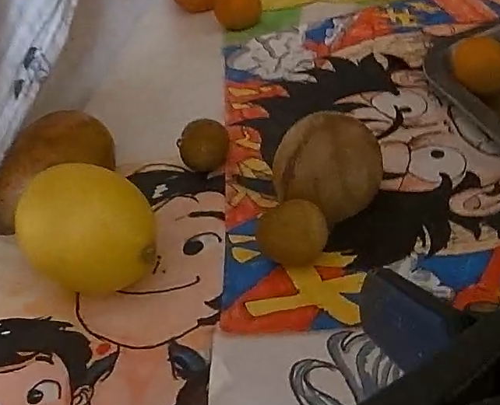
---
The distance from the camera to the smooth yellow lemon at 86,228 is 0.220 metres.
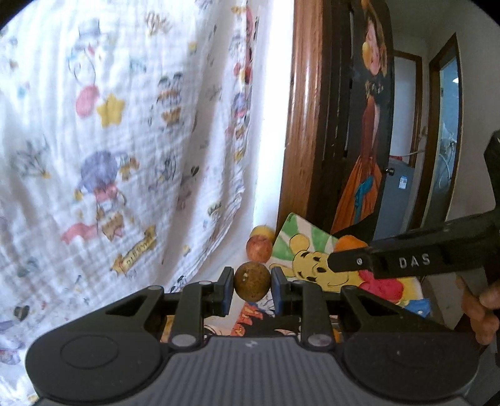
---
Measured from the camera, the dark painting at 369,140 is 0.955 metres away.
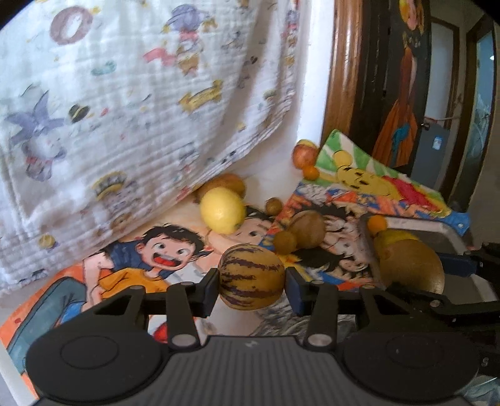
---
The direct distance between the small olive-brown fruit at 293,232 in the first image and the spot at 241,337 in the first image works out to 0.047 metres.
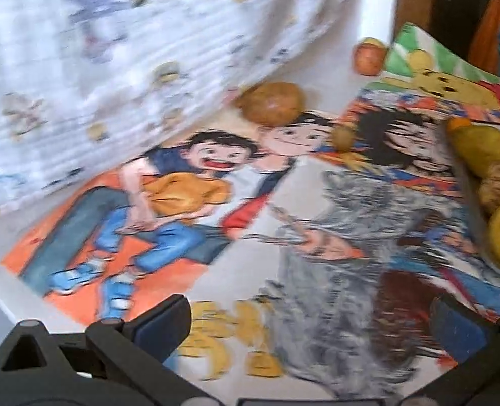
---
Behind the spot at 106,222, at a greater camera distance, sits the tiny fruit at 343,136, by 0.089 metres.
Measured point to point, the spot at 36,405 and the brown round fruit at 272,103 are 0.394 metres apart.
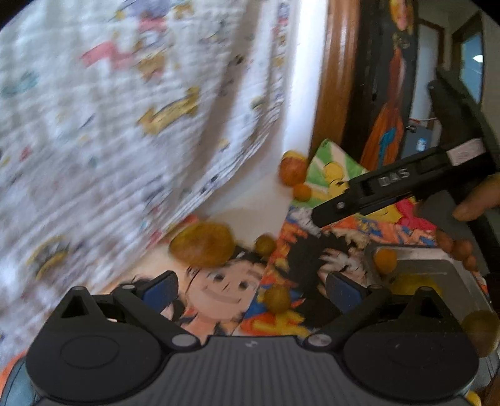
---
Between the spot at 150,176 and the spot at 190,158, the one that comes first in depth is the spot at 150,176.
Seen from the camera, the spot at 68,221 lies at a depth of 0.113 metres.
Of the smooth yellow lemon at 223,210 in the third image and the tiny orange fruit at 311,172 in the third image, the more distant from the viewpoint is the tiny orange fruit.
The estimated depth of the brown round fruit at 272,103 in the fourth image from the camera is 0.412 metres.
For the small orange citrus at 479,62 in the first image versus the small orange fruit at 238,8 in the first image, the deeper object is the small orange fruit.
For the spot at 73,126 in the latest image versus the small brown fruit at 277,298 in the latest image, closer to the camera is the spot at 73,126 in the latest image.
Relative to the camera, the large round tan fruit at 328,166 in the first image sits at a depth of 0.237 metres.
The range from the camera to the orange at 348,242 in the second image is 0.201 metres.
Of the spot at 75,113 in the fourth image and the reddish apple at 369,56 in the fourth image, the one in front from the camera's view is the spot at 75,113 in the fourth image.
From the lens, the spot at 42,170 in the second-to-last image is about 0.246 metres away.
